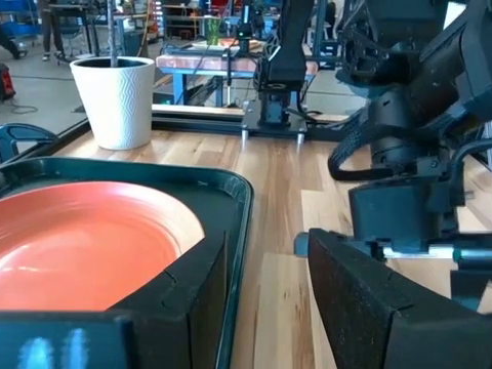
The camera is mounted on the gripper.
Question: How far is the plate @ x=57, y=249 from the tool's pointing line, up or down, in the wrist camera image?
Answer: down by 11.8 centimetres

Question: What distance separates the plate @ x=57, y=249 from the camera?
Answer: approximately 33.6 centimetres

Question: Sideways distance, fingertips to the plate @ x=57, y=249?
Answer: left by 19.8 centimetres

